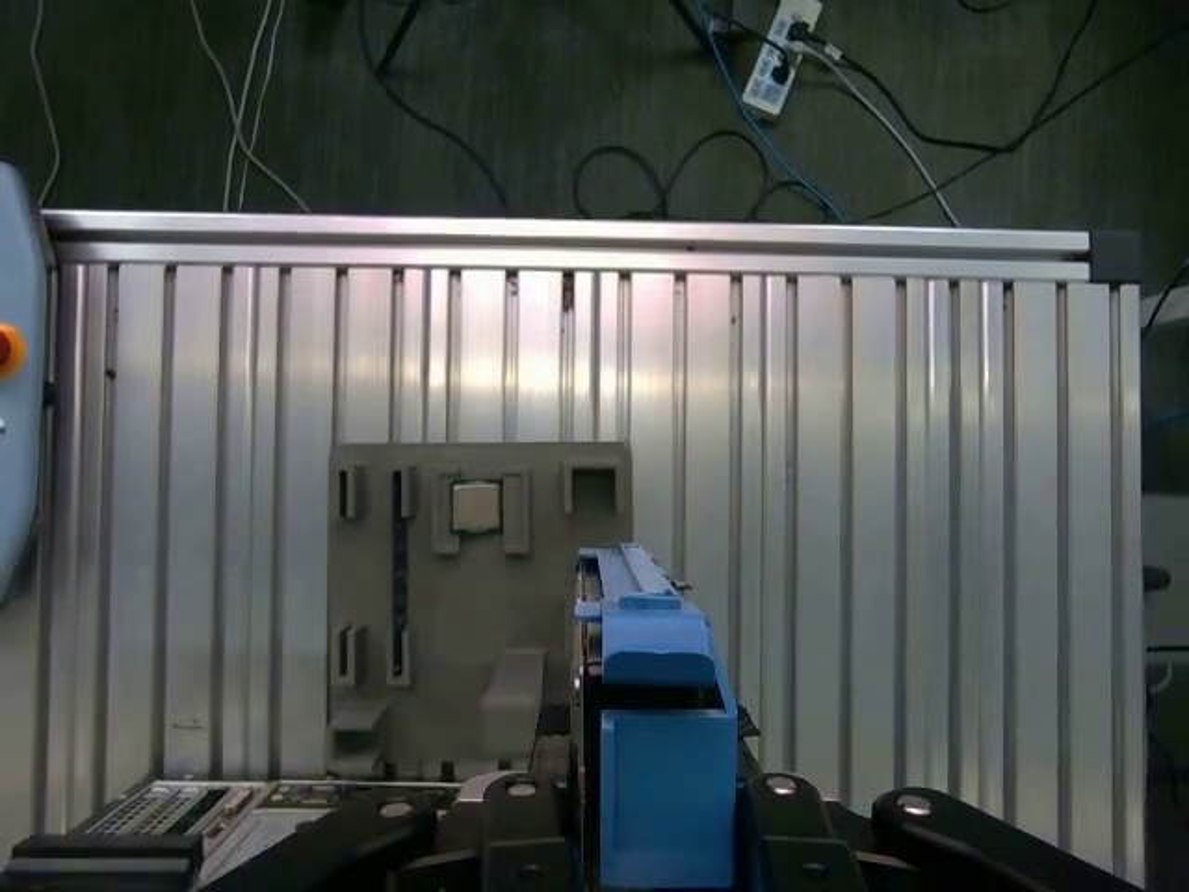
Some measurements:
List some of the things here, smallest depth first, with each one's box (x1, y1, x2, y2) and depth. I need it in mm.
small beige square block: [451, 481, 502, 533]; 499 mm
white power strip: [743, 0, 823, 119]; 1378 mm

